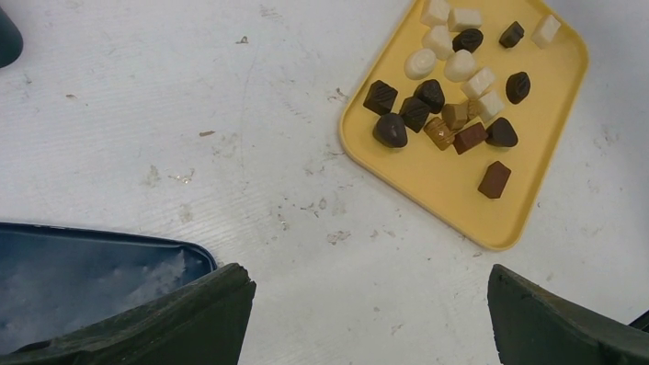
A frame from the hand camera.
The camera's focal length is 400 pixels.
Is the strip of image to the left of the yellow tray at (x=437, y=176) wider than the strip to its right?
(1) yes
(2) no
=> (1) yes
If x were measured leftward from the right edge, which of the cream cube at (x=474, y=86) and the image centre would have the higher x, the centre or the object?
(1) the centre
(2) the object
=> (1) the centre
